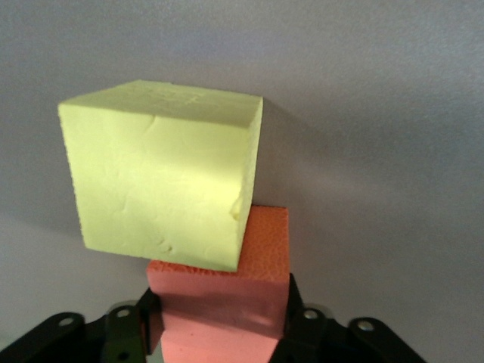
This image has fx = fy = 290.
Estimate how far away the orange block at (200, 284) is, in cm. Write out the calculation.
Real size ~ 5.7 cm
Edge pixels: (149, 284), (289, 284)
Size in the image = 289 - 149 = 140 px
Depth = focal length * real size / size in the image = 290 * 5.7 / 140 = 11.8 cm
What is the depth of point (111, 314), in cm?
11.2
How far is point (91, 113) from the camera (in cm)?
9.2
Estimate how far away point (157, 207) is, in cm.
10.4
